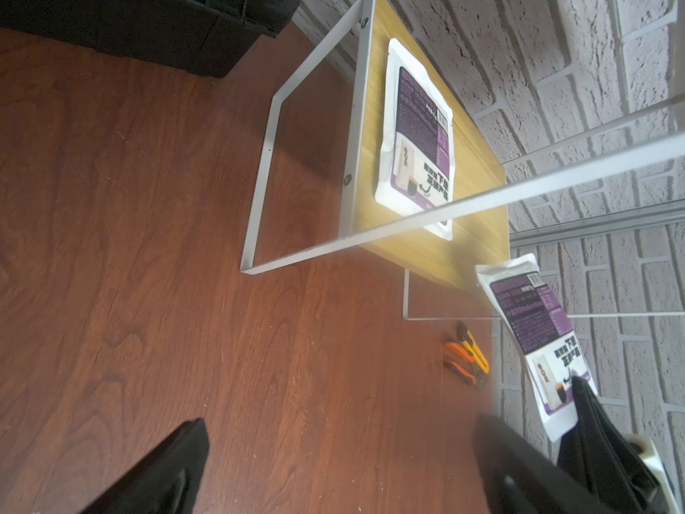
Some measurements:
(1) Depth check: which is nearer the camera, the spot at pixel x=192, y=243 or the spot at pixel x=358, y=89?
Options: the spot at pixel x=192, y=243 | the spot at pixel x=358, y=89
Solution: the spot at pixel x=358, y=89
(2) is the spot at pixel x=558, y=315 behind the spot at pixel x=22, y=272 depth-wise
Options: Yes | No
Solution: Yes
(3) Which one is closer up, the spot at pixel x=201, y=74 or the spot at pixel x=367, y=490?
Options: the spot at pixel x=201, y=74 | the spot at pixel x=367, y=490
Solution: the spot at pixel x=201, y=74
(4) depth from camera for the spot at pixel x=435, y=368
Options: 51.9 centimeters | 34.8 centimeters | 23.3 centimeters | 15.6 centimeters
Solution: 51.9 centimeters
